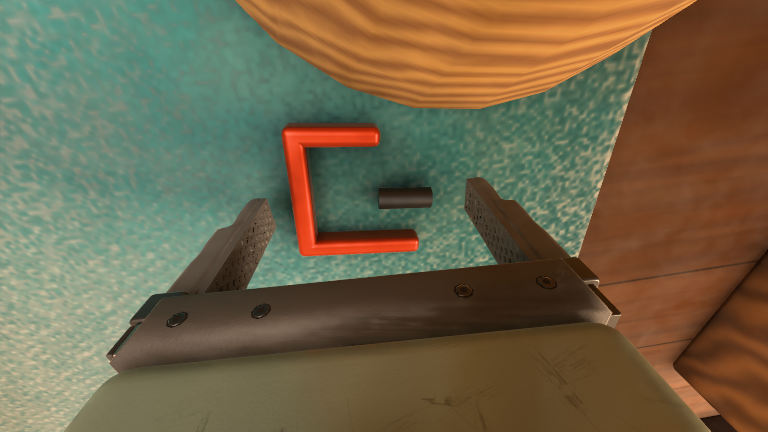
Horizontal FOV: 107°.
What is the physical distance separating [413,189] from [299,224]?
0.07m

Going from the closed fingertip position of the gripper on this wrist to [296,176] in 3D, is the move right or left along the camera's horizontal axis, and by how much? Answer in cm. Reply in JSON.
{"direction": "left", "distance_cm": 3.9}

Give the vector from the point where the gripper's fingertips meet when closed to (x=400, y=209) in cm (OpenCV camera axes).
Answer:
(2.0, 0.3, 3.0)

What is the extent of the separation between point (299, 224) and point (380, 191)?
5.3cm

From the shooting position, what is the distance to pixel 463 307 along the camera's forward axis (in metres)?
0.07

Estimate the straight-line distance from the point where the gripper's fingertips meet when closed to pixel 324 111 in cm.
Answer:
5.6

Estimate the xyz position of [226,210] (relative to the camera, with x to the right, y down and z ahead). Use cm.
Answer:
(-10.0, -0.3, 18.0)

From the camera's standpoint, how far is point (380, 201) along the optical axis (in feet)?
0.56

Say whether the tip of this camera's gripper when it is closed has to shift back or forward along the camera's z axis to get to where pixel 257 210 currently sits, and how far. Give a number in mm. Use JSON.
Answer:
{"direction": "back", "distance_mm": 18}

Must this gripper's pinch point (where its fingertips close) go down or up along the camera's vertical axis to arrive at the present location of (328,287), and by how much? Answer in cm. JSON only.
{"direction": "down", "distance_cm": 2.6}

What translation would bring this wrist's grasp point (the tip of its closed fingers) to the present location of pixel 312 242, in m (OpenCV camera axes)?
(-0.037, 0.024, 0.017)

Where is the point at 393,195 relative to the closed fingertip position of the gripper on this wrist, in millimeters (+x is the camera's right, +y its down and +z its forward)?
(15, -5, 9)

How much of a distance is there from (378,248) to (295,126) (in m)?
0.09

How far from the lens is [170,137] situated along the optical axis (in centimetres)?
15.4

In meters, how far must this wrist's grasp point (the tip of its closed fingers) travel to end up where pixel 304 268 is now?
0.08

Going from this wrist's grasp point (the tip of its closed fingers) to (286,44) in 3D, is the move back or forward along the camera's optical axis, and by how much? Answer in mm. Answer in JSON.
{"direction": "back", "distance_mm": 28}

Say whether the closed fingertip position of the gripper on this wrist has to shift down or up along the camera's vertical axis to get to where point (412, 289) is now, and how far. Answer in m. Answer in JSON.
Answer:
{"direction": "down", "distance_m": 0.026}

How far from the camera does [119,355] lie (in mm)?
63

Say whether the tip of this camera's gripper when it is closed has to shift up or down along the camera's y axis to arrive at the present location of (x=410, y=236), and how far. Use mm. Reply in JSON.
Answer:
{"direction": "down", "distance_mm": 21}

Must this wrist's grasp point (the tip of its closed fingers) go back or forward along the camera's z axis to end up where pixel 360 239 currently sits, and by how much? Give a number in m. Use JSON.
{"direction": "forward", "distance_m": 0.023}
